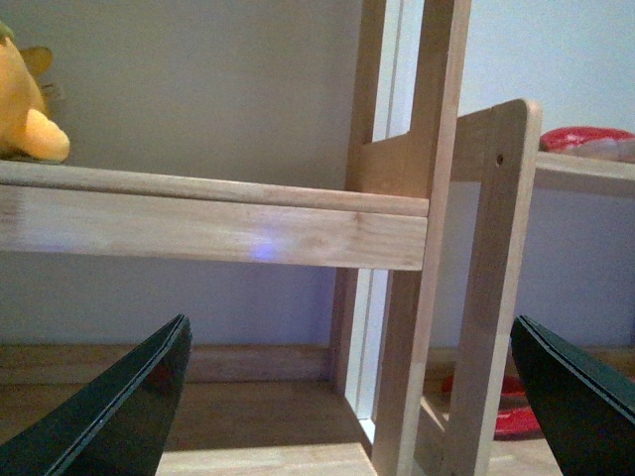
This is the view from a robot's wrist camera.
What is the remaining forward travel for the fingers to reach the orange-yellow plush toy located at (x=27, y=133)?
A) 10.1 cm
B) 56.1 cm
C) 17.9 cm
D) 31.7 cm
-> D
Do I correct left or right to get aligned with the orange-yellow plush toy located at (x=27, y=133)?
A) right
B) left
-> B
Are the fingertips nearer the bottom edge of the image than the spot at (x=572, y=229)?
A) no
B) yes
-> B
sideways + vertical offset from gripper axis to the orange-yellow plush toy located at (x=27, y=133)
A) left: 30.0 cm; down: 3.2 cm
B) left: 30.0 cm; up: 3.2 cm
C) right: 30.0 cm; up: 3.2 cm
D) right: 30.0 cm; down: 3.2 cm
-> A
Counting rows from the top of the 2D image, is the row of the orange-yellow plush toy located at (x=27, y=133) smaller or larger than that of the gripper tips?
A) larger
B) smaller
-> B
